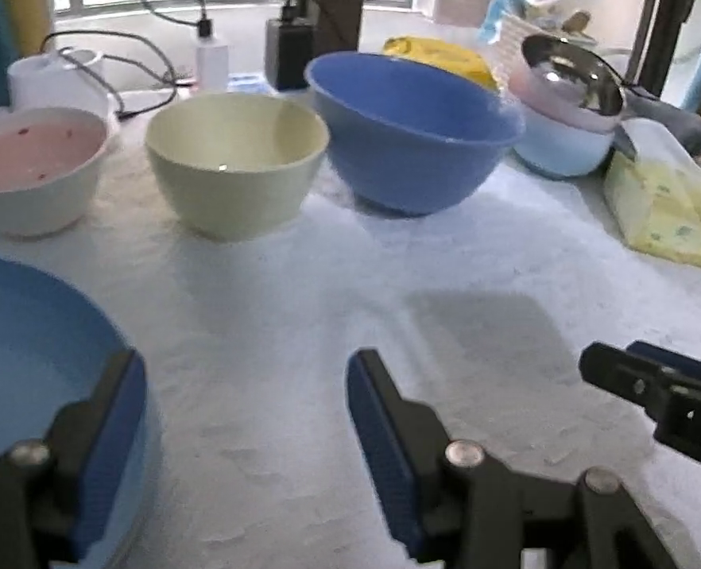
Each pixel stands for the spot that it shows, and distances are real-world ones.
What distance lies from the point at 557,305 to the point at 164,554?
27.8 cm

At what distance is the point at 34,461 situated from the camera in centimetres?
6.8

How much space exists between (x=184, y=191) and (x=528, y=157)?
32.1 cm

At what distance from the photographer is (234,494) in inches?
7.61

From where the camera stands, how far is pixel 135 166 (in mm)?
356

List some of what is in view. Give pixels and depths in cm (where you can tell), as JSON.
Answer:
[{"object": "large blue bowl", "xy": [411, 133], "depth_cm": 27.2}, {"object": "pale blue bowl", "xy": [563, 149], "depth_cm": 40.0}, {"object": "pink-lined bowl", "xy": [30, 172]}, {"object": "cream bowl", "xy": [234, 172]}]

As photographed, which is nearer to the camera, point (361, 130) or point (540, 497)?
point (540, 497)

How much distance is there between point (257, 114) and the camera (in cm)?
34.0

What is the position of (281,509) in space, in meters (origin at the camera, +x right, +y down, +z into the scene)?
(-0.025, 0.097, 0.193)

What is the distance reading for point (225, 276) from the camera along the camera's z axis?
0.29m

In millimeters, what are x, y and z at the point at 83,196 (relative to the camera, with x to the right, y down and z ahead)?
(-168, -55, 273)

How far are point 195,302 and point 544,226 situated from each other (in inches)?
11.11

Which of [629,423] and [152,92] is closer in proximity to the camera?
[629,423]

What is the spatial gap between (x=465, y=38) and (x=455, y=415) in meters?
2.25

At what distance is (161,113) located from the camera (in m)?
0.30

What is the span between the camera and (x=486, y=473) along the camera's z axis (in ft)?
0.26

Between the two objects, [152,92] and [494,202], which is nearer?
[494,202]

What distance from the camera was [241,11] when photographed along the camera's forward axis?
5.657 feet
